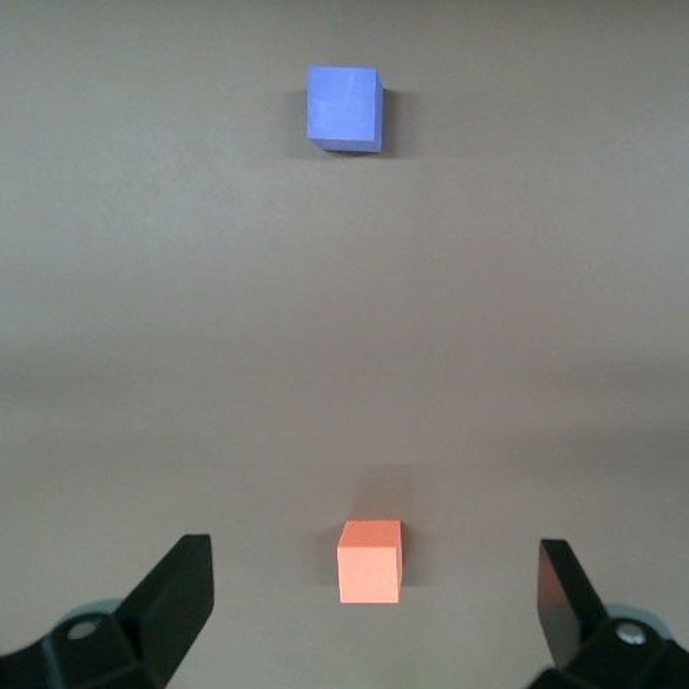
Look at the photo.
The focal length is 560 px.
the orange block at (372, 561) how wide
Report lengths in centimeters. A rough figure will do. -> 7 centimeters
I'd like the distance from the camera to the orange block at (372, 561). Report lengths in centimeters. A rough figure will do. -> 56 centimeters
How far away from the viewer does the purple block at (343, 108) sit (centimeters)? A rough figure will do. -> 48 centimeters
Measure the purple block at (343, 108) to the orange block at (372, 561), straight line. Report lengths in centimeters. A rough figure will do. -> 43 centimeters
